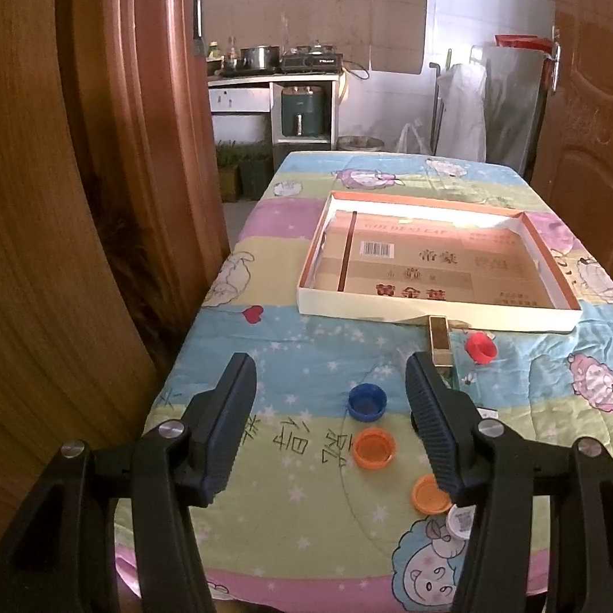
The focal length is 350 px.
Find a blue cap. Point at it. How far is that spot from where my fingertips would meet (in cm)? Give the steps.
Where the fingertips would meet: pixel (331, 361), depth ≈ 13.1 cm
Blue cap: pixel (366, 399), depth ≈ 26.5 cm
Forward = object depth − fingertip depth = 26.5 − 13.1 = 13.4 cm
Right of the fingertips ≈ 2.7 cm
Down from the fingertips ≈ 6.9 cm
Straight-line distance = √(forward² + right² + down²) = √(13.4² + 2.7² + 6.9²) = 15.3 cm
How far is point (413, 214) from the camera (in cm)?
50.8
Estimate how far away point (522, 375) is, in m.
0.278
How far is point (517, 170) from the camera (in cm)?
137.6
